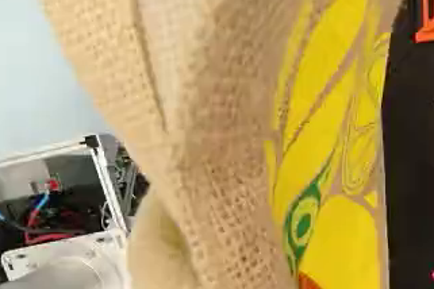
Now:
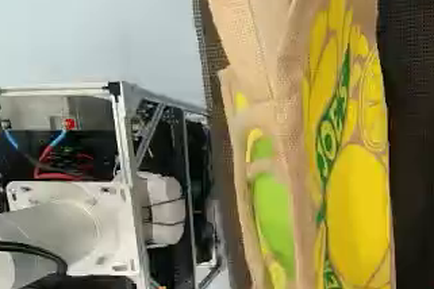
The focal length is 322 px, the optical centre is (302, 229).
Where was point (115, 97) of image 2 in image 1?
[94, 150]
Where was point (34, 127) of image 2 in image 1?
[16, 195]
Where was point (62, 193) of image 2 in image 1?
[58, 252]
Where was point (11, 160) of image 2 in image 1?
out of view
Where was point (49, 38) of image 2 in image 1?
[8, 109]
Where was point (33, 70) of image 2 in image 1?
out of view
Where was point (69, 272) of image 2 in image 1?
out of view
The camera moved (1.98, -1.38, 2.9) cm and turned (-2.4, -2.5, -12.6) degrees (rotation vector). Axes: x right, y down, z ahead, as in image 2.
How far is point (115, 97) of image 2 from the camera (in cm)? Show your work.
In image 1: (94, 150)
Lens distortion: small
With the camera's turn undone = (94, 150) rotated by (2.4, 2.5, 12.6) degrees = (134, 96)
Disparity in x = 134 - 115 = 19 px
Pixels from centre = 134 - 302 = -168 px
Depth = (focal length × move right - pixels from centre × move ahead) / disparity = (322 × 1.98 - (-168) × 2.9) / 19 = (637.56 - (-487.2)) / 19 = 1124.76 / 19 = 59.2 cm
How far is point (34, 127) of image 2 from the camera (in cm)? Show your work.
In image 1: (16, 195)
Lens distortion: too large to triangulate
Depth ≈ 68.6 cm
